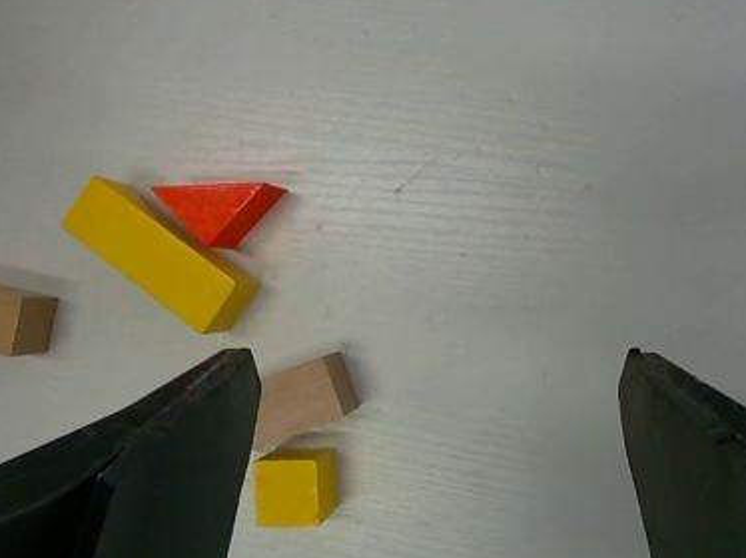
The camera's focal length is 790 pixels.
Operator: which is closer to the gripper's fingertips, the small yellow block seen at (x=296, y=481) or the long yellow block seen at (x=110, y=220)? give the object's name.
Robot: The small yellow block.
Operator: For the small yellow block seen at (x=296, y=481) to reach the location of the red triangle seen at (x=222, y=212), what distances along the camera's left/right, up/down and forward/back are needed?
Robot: Left by 2.9cm; up by 10.1cm; forward by 0.8cm.
